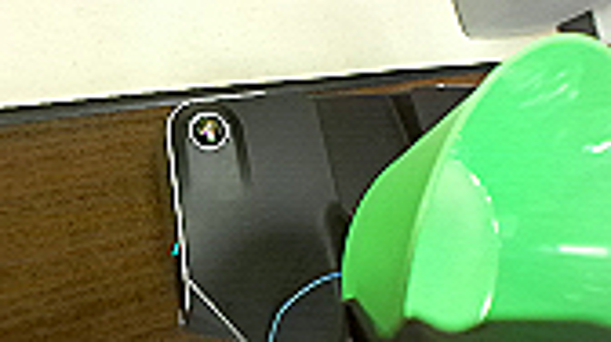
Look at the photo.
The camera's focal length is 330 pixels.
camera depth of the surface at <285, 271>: 0.43 m
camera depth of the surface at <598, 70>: 0.15 m
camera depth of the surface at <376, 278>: 0.15 m
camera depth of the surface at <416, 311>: 0.17 m
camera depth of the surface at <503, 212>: 0.19 m
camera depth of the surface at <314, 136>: 0.51 m
